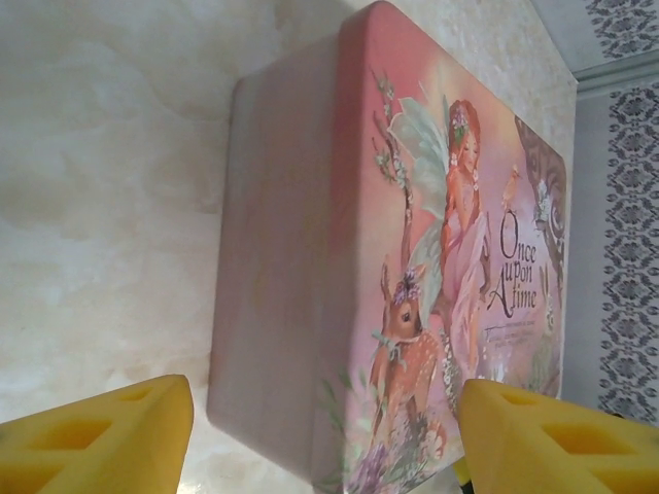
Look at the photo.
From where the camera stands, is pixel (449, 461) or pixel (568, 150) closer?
pixel (449, 461)
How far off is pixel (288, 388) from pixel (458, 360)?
8 cm
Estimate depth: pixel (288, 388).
14 cm
